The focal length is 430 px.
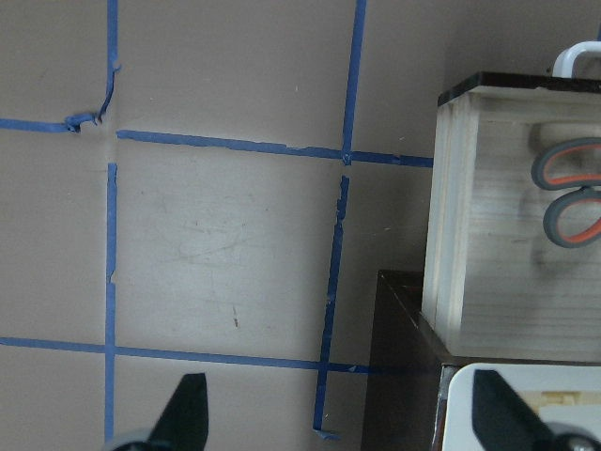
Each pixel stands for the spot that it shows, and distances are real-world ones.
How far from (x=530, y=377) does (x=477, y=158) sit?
16.2 cm

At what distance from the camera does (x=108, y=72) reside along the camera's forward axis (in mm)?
431

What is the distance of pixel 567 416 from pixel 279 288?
0.926ft

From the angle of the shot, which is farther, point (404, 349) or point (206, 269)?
point (206, 269)

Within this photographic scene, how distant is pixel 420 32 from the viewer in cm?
42.8

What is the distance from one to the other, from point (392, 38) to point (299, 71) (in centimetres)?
9.8

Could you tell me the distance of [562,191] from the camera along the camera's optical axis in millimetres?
342

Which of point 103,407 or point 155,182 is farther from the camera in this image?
point 103,407

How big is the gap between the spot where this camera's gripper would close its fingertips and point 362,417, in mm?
388

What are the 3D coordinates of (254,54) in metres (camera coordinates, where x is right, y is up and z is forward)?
(-0.050, 0.169, 0.430)

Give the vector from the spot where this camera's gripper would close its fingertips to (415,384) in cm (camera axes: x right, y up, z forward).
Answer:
(7.4, -6.6, 17.6)

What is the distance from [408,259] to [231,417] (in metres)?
0.273

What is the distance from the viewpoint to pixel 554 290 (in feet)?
1.153

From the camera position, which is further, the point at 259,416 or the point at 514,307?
the point at 259,416

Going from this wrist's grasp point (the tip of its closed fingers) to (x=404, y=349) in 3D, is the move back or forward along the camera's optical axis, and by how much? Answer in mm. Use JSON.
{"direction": "forward", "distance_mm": 208}

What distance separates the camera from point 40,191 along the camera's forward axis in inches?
17.81

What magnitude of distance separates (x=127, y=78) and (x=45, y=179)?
13.7 cm

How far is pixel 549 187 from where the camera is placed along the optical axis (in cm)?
33.7

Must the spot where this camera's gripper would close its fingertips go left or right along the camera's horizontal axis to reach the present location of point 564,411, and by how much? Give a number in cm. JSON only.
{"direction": "right", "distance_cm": 16.4}

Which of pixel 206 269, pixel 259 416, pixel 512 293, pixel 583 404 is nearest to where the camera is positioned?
pixel 583 404

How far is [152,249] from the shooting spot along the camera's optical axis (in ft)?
1.528

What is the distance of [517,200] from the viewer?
0.343m

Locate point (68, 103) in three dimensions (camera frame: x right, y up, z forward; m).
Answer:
(-0.238, 0.122, 0.436)

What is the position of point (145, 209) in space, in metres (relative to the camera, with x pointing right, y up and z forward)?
(-0.168, 0.015, 0.458)

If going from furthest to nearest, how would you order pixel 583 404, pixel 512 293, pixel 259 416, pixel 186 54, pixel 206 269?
pixel 259 416, pixel 206 269, pixel 186 54, pixel 512 293, pixel 583 404

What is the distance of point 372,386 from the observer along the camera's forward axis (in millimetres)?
472

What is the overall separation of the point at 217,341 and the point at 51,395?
0.204 meters
